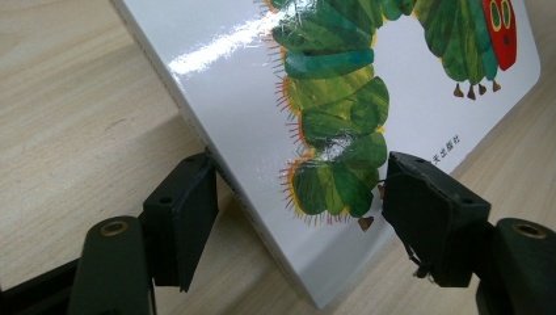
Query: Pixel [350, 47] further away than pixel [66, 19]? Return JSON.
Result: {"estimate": false}
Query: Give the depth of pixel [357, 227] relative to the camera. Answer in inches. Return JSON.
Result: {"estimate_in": 4}
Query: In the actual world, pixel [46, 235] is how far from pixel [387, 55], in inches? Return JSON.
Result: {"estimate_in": 5}
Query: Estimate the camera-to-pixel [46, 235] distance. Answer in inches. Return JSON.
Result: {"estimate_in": 4}
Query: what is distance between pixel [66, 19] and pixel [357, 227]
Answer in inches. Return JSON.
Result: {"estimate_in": 6}
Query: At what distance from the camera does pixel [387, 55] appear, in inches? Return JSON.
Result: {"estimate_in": 4}
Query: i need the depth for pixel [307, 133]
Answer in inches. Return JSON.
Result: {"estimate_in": 4}
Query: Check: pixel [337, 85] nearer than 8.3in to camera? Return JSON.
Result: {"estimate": true}
